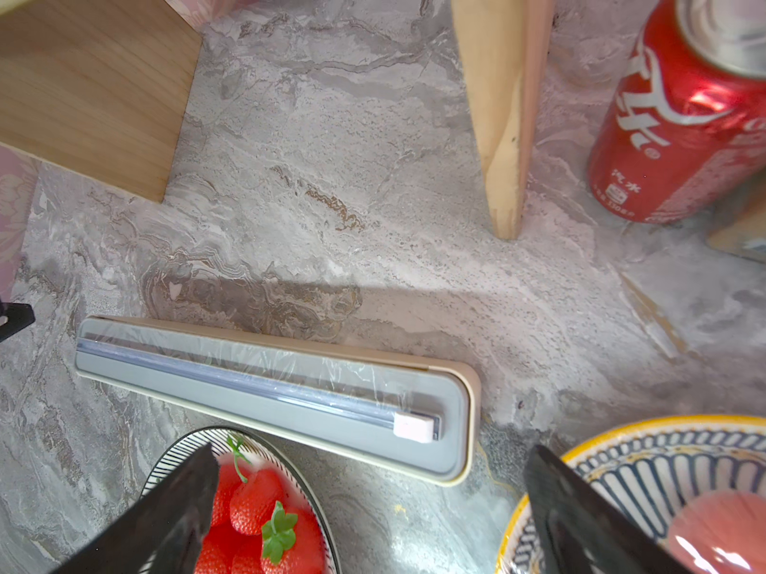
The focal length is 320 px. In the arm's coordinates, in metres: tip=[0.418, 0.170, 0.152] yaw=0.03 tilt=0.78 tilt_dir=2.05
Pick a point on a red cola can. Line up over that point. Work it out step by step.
Red cola can: pixel (722, 86)
Going straight down, the gripper lands at: (424, 423)
Gap right in the image: about 0.107 m
Gap up in the image: about 0.105 m
Image right, in the arm's axes = (cos(yaw), sin(yaw)) = (cos(0.03), sin(0.03)) = (1.000, 0.030)
Image up, in the arm's axes = (-sin(yaw), cos(yaw)) = (-0.030, 1.000)
Move = gap right * image right + gap up * image up = 0.107 * (1.000, 0.030) + 0.105 * (-0.030, 1.000) = (0.104, 0.108) m
Goal = tip + move = (0.418, 0.170) + (0.104, 0.108) = (0.522, 0.278) m
Length of the move = sqrt(0.104^2 + 0.108^2) = 0.150 m
Lined up before moving (within 0.02 m)? 0.150 >= 0.02, so no
